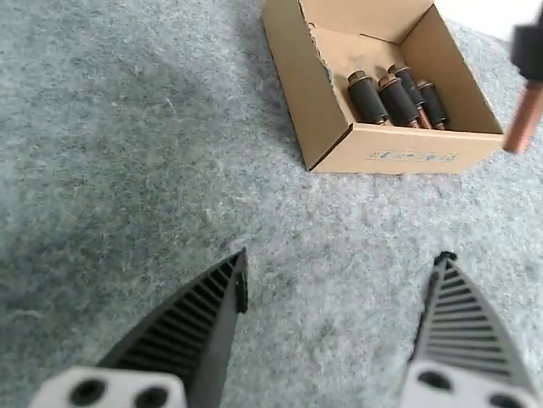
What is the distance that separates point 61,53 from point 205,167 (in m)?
0.105

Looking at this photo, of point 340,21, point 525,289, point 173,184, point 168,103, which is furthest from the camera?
point 340,21

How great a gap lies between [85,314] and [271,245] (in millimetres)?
99

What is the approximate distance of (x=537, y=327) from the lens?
27.5cm

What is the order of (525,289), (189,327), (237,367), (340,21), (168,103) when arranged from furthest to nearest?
(340,21), (525,289), (168,103), (237,367), (189,327)

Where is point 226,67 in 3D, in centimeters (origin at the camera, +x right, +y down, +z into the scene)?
(-3.1, -9.6, 27.1)

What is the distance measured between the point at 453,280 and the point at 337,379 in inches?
4.44

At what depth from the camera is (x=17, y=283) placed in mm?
162

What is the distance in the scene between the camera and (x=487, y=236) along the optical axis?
0.302 metres

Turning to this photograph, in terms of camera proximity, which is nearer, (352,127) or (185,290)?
(185,290)

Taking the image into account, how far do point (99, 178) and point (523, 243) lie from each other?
323 mm

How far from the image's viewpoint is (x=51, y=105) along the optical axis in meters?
0.204

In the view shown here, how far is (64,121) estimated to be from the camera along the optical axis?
203 mm

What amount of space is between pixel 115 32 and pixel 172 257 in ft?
0.504

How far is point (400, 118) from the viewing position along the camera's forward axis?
31.1cm

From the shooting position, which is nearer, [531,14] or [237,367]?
[237,367]

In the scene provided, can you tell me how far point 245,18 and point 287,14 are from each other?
46mm

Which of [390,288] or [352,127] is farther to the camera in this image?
[390,288]

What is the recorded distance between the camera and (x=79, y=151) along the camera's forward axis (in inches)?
7.82

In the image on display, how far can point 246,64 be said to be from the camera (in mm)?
280

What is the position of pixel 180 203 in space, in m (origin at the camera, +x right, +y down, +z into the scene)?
(-0.049, 0.000, 0.208)

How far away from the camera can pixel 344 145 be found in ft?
0.749

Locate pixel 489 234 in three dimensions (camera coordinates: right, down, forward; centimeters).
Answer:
(17.3, 2.4, 30.4)
